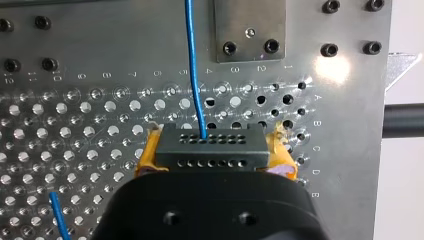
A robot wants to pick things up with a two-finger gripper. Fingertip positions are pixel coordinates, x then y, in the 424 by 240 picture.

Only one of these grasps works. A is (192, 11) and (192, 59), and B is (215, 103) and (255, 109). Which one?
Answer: A

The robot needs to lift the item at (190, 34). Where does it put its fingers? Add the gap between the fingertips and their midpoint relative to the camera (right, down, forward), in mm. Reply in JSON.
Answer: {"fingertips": [[171, 33], [213, 38]], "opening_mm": 27, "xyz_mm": [-12, -56, 193]}

